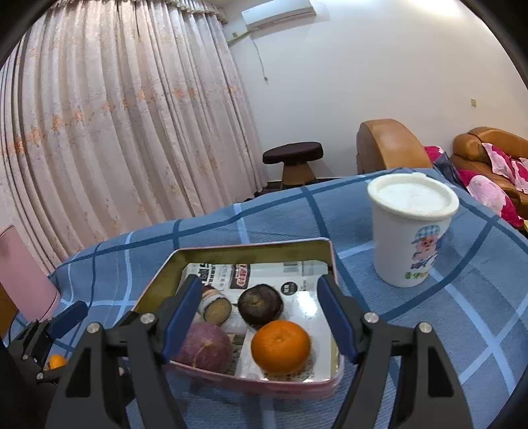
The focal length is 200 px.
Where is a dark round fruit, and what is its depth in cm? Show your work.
Position in the image: (261, 304)
Edges: (240, 315), (280, 294)
Size in the image = √((280 - 240)² + (315 - 294)²) = 45 px
Actual size ≈ 4.2 cm
Depth = focal length · actual size / size in the image = 200 · 4.2 / 45 = 18.7 cm
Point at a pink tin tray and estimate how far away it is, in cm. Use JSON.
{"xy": [257, 246], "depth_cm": 23.0}
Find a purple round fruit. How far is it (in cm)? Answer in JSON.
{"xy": [206, 346], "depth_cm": 12.5}
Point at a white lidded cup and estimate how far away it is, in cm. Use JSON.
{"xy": [411, 228], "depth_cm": 13.1}
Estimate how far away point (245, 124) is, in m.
2.11
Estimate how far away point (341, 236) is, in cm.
25.2
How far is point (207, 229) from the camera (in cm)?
29.5
